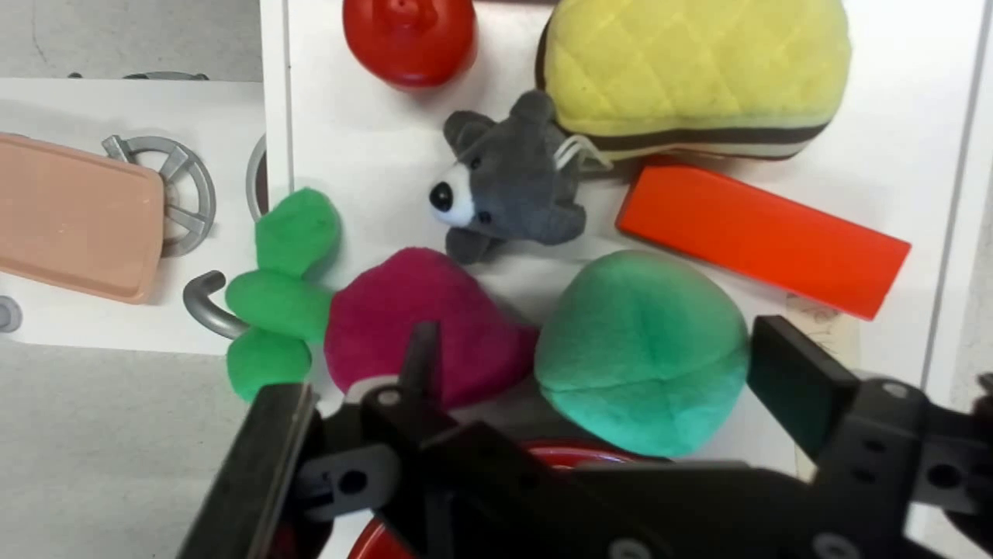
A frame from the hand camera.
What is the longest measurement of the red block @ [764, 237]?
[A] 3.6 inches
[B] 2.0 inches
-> [A]
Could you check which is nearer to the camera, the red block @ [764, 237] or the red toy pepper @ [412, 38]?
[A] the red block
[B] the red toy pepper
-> [B]
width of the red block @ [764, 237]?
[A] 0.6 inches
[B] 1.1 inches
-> [B]
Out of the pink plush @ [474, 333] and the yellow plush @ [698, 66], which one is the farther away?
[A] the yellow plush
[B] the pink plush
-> [B]
